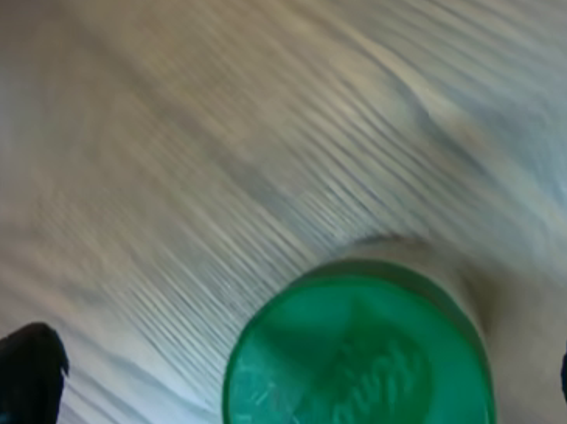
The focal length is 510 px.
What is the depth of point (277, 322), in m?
0.120
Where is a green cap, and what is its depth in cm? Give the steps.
Pixel: (358, 373)
Edge pixels: (232, 354), (483, 354)
Size in the image = 483 - 232 = 251 px
True size: about 5.9 cm
Distance from the camera = focal length * true size / size in the image = 510 * 5.9 / 251 = 12.0 cm
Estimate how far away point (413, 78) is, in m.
0.202
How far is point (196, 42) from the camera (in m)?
0.225
